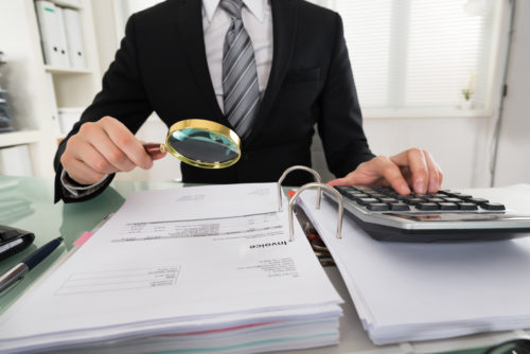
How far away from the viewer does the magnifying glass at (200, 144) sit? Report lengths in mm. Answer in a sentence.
The camera is separated from the magnifying glass at (200, 144) by 472 millimetres.
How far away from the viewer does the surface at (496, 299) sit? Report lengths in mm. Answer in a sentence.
The camera is separated from the surface at (496, 299) by 294 millimetres.
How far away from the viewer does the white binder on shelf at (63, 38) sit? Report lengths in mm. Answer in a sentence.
The camera is separated from the white binder on shelf at (63, 38) by 1580 millimetres.
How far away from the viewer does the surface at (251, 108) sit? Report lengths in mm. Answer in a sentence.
The camera is separated from the surface at (251, 108) by 922 millimetres.
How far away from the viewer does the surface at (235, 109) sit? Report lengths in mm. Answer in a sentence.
The camera is separated from the surface at (235, 109) by 929 millimetres.
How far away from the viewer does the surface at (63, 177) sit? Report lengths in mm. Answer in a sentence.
The camera is separated from the surface at (63, 177) by 600 millimetres.
